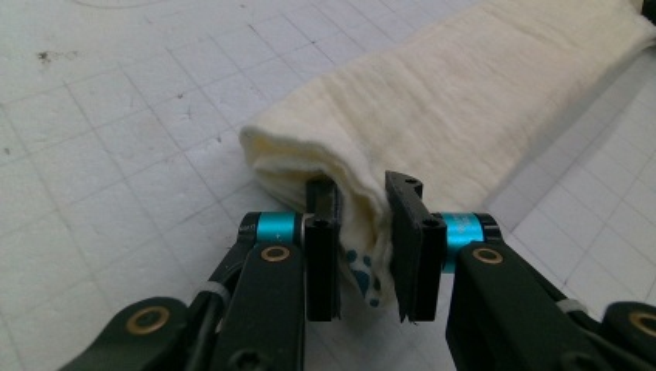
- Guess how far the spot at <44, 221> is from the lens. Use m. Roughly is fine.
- around 0.10 m
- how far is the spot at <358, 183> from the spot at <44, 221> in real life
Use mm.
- around 93 mm
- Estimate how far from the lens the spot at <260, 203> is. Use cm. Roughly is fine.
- around 11 cm
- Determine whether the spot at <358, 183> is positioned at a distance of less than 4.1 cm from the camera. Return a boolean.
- false
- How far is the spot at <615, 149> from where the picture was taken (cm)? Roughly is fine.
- around 16 cm
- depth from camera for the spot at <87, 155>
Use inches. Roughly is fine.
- around 4 in
